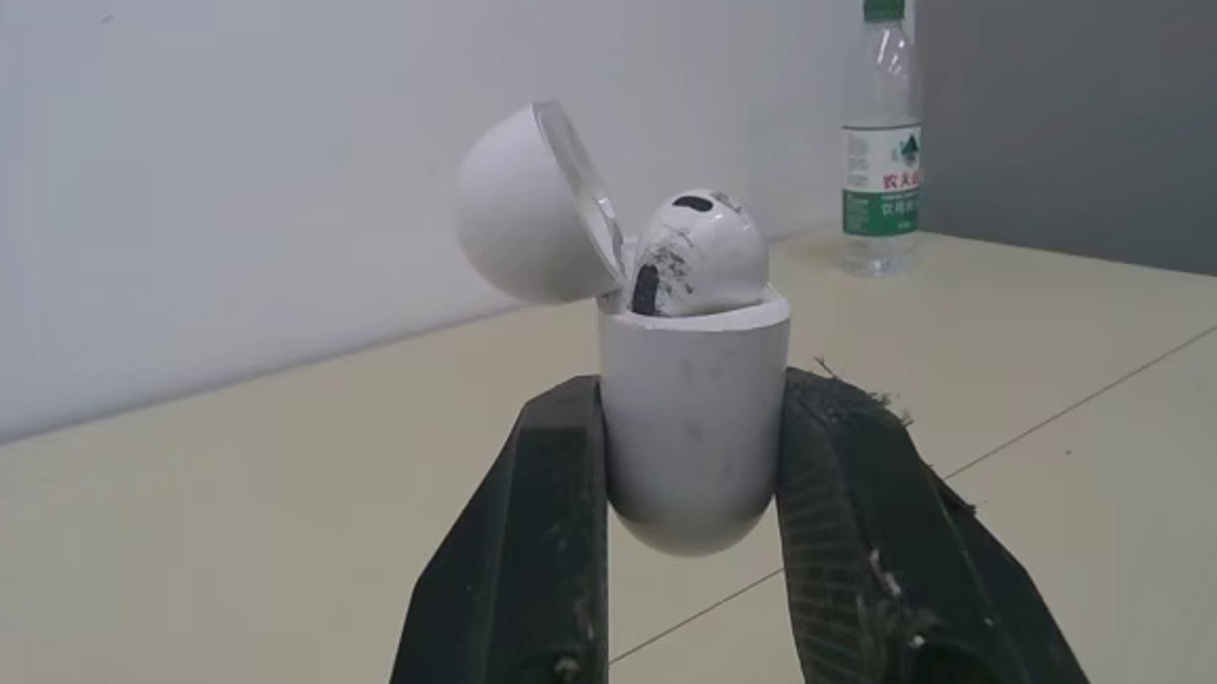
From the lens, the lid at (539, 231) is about 81 millimetres away.
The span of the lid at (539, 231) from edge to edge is 15 millimetres.
